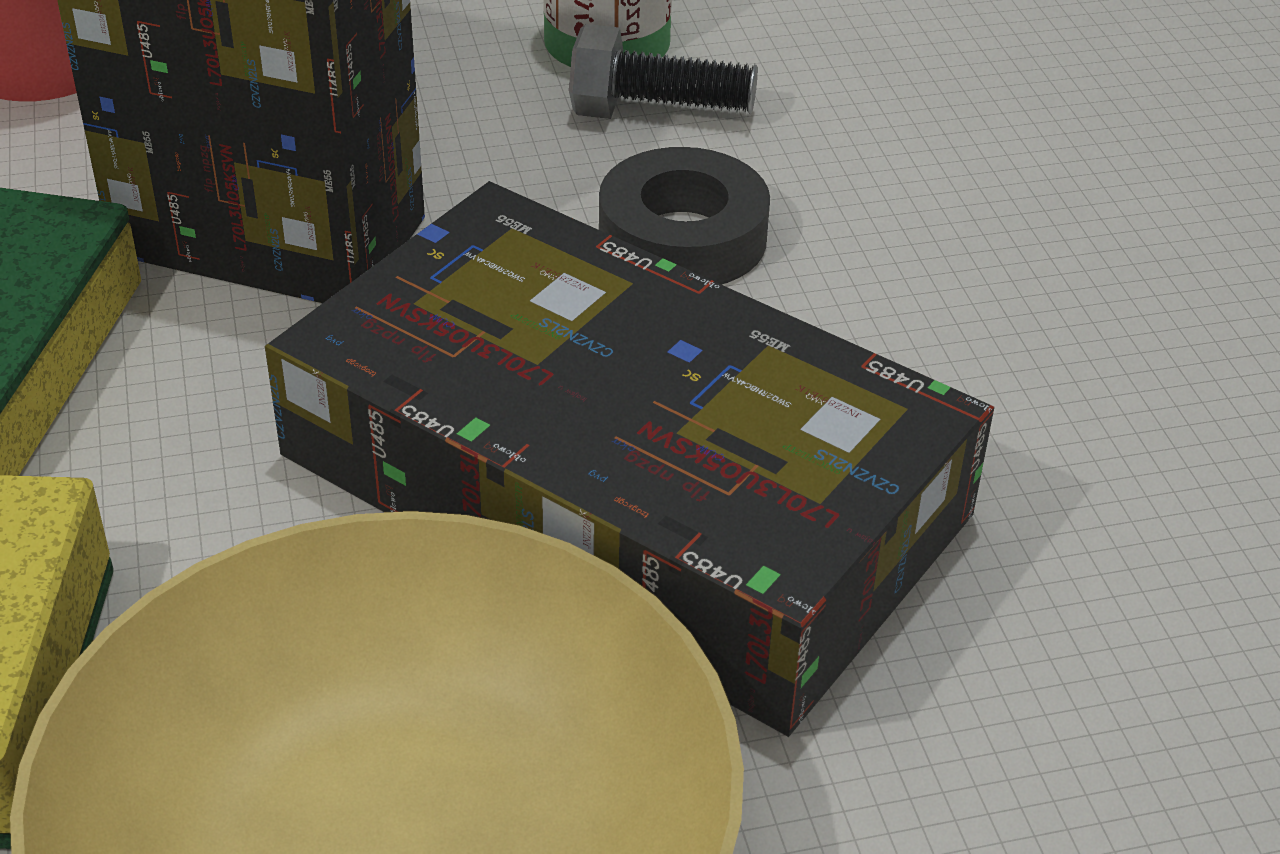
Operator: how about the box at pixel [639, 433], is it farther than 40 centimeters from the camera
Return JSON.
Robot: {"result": true}
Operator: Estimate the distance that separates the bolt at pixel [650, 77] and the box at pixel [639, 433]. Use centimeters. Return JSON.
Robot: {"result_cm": 24.0}
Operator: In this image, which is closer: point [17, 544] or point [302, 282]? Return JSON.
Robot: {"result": "point [17, 544]"}
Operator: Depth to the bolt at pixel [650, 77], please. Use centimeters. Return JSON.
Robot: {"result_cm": 74.8}
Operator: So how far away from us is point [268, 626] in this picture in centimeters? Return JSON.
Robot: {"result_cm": 53.0}
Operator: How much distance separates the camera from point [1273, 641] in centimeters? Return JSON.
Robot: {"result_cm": 56.1}
